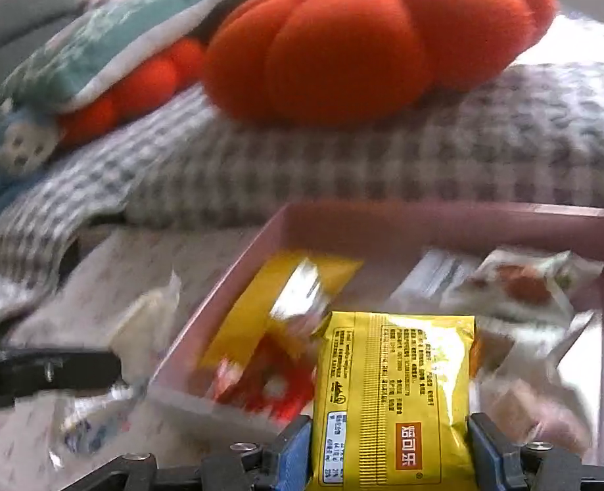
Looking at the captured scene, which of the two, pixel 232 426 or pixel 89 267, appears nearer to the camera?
pixel 232 426

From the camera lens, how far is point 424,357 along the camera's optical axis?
0.442 feet

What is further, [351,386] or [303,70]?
[303,70]

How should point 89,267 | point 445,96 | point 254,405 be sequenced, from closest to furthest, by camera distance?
point 254,405
point 445,96
point 89,267

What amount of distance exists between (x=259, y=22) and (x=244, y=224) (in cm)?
19.6

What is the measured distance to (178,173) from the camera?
0.500 metres

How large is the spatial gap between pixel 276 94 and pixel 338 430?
340mm

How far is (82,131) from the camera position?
712mm

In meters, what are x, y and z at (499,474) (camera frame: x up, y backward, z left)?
(-0.045, -0.084, -0.038)

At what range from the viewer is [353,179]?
16.39 inches

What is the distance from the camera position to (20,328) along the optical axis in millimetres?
454

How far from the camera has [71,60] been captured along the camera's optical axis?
63.1 cm

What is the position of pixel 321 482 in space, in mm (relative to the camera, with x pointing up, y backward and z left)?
(-58, -111, -3)

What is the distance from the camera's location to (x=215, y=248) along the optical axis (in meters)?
0.462

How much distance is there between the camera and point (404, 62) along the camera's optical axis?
35.4 centimetres

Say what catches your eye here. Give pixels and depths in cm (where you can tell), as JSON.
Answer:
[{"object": "clear packet", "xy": [144, 320]}, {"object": "yellow snack pack", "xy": [394, 413], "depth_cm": 12.2}]

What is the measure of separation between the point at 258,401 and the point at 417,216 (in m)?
0.184

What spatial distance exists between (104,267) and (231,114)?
207 millimetres
